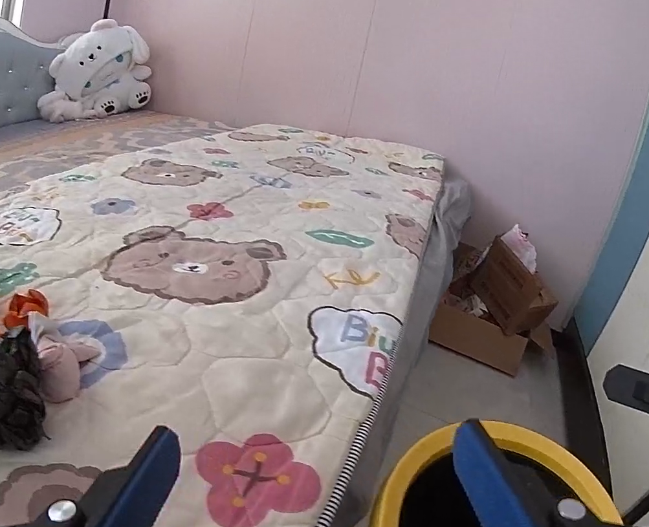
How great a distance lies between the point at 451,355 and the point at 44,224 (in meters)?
1.341

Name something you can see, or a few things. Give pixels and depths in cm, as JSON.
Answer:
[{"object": "quilt", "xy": [252, 285], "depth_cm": 46.1}]

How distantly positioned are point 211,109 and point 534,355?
1976 millimetres

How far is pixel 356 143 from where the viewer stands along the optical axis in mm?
1638

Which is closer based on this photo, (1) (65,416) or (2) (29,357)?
(2) (29,357)

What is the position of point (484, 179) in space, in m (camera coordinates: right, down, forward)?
(0.672, -0.372, 1.567)

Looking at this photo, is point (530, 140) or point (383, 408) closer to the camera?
point (383, 408)

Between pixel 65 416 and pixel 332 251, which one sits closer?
pixel 65 416

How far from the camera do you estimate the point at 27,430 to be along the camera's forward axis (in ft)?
0.619

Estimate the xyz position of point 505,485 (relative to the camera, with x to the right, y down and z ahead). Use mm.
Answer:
(44, 51, 76)

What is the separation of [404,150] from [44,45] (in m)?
2.084

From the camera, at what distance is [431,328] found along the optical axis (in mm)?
1456

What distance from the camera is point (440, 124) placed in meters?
1.568

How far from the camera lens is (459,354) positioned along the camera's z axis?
142.6cm

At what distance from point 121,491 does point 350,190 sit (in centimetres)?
92.9

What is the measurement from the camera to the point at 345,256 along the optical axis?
593 mm

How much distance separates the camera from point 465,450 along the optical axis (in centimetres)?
10.0

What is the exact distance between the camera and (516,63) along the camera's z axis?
4.387 feet
